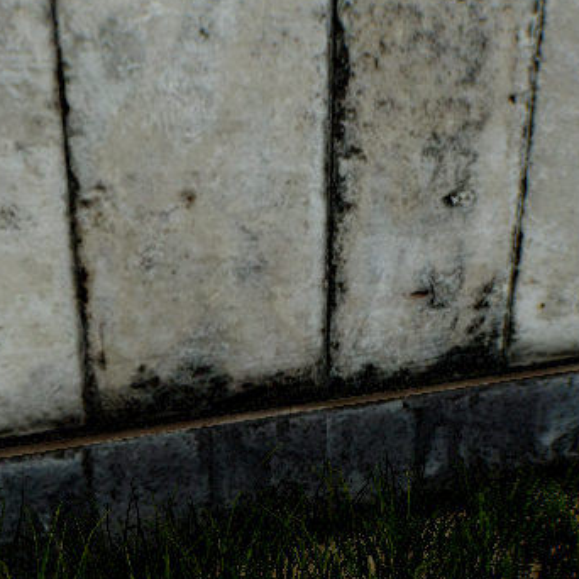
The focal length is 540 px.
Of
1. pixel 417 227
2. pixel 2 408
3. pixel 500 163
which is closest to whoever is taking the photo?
pixel 2 408

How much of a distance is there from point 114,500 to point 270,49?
2179 mm

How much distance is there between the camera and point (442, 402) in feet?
10.6

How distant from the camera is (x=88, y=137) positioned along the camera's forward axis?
224 cm

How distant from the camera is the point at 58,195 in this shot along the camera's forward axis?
7.23 feet

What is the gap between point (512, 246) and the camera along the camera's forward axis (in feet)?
11.0

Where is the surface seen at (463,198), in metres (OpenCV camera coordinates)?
(0.91, -0.46, 3.15)

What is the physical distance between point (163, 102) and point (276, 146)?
0.56m

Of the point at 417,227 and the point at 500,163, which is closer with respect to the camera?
the point at 417,227

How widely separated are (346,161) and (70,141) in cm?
130

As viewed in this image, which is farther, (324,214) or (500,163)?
(500,163)

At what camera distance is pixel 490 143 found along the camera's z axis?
126 inches

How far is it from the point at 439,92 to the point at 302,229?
3.31ft

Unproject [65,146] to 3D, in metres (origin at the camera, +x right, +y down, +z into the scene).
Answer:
(-0.92, -0.58, 2.20)

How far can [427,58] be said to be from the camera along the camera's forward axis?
2.95 m

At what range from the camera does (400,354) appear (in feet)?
10.1

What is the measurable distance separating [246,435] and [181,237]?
3.39 feet

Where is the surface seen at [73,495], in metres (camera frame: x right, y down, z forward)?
(-1.00, 0.95, 2.30)

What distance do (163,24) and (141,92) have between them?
28 cm

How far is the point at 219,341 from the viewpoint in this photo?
8.51ft

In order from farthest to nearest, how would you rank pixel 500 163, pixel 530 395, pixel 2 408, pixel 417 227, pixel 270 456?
pixel 530 395 > pixel 500 163 > pixel 417 227 > pixel 270 456 > pixel 2 408

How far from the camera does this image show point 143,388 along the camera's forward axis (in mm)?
2443

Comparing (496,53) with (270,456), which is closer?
(270,456)
